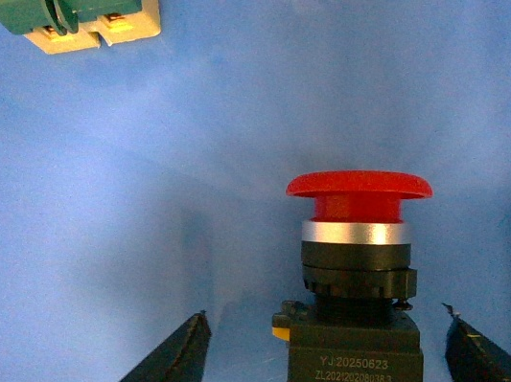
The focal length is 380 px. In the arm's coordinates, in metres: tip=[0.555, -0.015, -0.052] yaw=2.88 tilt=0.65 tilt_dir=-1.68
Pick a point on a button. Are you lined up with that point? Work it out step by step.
Button: at (357, 278)
Where the gripper would land if lowered vertically: (320, 315)
Gap right in the image ≈ 0.008 m
Gap up in the image ≈ 0.010 m
Image right, in the arm's axes = (cos(yaw), sin(yaw)) = (cos(2.88), sin(2.88)) = (-0.966, 0.259)
Image up, in the arm's axes = (-sin(yaw), cos(yaw)) = (-0.259, -0.966)
Move = gap right * image right + gap up * image up = 0.008 * (-0.966, 0.259) + 0.010 * (-0.259, -0.966) = (-0.010, -0.008) m
Goal = tip + move = (0.555, -0.015) + (-0.010, -0.008) = (0.545, -0.023) m
Distance to move = sqrt((-0.010)^2 + (-0.008)^2) = 0.013 m
Lined up (within 0.02 m)? 0.013 < 0.02, so yes
